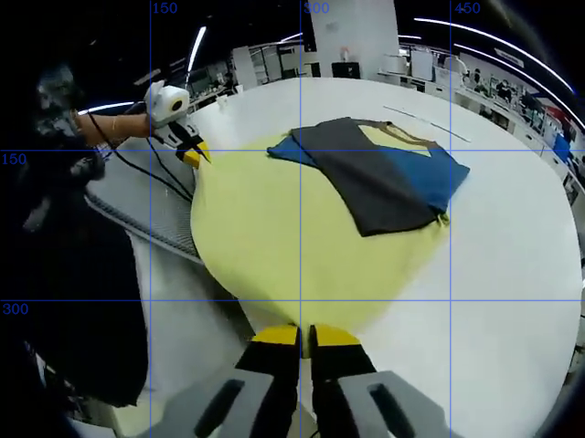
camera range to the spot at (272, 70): 175 in
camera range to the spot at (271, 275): 5 in
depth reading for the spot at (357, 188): 9 in
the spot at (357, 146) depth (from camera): 11 in
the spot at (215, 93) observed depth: 143 in
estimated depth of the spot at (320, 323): 4 in
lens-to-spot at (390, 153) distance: 10 in
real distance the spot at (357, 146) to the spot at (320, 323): 11 in
